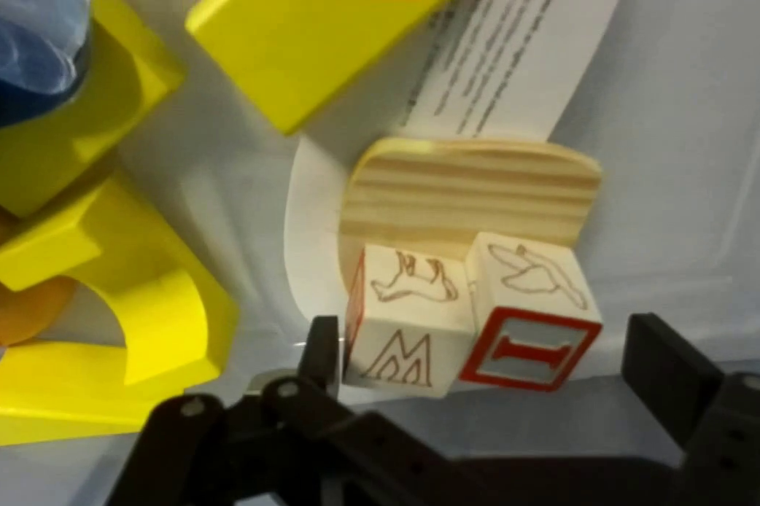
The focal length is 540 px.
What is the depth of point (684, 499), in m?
0.074
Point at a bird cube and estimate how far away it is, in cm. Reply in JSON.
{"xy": [531, 310], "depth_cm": 13.0}
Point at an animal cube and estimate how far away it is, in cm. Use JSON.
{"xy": [410, 321], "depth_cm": 13.3}
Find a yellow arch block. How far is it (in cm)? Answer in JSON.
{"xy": [163, 313], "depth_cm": 16.0}
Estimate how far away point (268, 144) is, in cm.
14.8
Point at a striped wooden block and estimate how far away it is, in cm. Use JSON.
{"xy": [469, 190], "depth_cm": 14.3}
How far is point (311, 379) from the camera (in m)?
0.122
